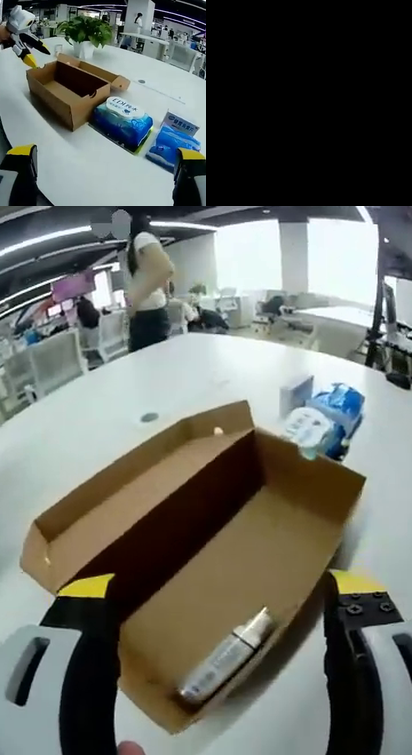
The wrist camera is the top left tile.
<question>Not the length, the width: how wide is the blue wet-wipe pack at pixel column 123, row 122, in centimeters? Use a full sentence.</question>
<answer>Measured across, the blue wet-wipe pack at pixel column 123, row 122 comes to 14.1 cm.</answer>
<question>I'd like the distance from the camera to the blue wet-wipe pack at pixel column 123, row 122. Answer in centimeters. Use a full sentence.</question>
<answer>Measured from the camera, the blue wet-wipe pack at pixel column 123, row 122 is 28.3 cm away.</answer>
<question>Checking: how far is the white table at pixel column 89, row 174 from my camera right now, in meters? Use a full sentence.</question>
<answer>The white table at pixel column 89, row 174 sits 0.215 m from the camera.</answer>
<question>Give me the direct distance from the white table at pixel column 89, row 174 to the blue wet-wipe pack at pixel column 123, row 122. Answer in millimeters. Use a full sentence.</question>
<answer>The distance of the white table at pixel column 89, row 174 from the blue wet-wipe pack at pixel column 123, row 122 is about 142 mm.</answer>
